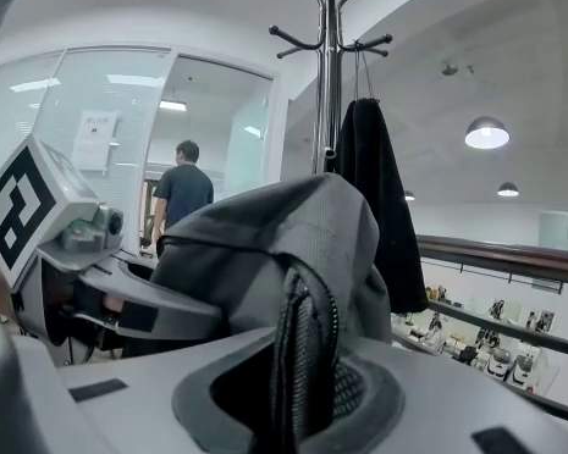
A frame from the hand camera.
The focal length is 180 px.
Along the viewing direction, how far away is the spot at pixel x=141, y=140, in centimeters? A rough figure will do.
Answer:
116 centimeters
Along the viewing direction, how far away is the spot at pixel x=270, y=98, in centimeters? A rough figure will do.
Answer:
152 centimeters
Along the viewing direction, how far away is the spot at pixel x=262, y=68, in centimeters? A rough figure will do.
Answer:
145 centimeters
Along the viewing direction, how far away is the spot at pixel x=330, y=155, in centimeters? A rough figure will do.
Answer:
30 centimeters
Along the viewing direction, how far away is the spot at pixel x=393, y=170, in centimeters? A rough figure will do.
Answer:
23 centimeters
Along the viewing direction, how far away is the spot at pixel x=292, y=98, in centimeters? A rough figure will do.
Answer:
158 centimeters
